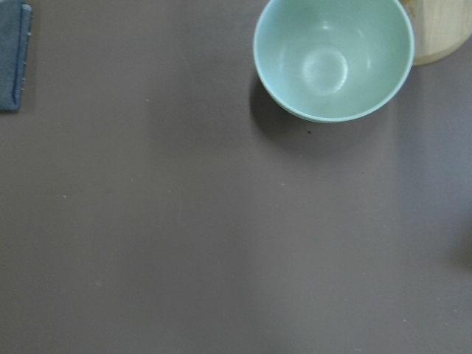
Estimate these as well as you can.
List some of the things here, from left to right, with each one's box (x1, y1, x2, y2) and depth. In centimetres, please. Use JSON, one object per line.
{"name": "blue cloth", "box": [0, 0, 32, 111], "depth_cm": 36.0}
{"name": "light green bowl", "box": [254, 0, 414, 122], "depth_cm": 33.5}

